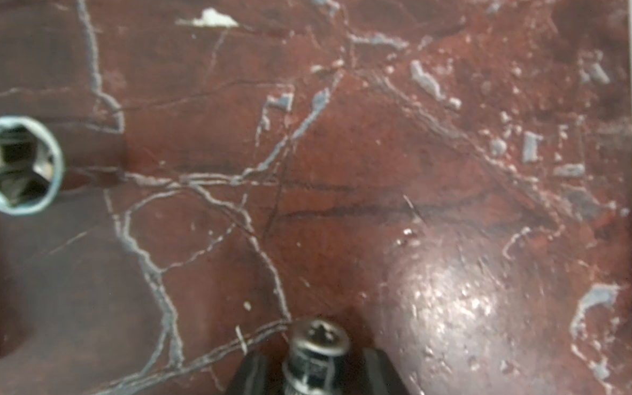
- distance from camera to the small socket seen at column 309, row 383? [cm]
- Approximately 9.5 cm.
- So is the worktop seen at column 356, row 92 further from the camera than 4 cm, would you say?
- Yep.
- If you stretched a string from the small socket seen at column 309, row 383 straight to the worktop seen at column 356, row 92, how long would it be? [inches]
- Approximately 2.7 in.
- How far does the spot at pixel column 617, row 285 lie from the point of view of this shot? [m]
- Approximately 0.099 m.
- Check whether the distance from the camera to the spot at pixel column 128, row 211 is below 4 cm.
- Nope.
